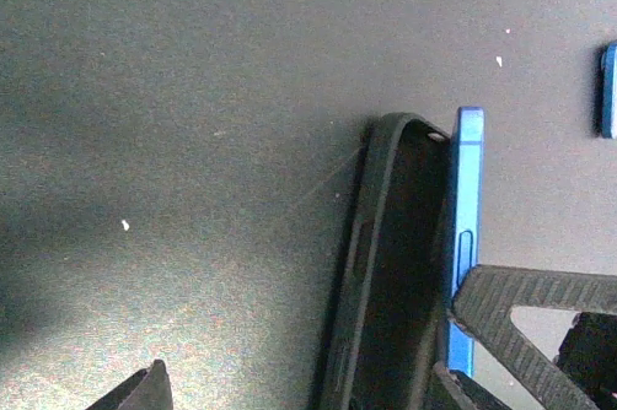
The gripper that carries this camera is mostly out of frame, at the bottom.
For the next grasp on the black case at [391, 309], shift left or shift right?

right

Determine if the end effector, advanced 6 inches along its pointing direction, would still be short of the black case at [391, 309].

no

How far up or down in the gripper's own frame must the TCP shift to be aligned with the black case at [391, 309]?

down 1.7 inches

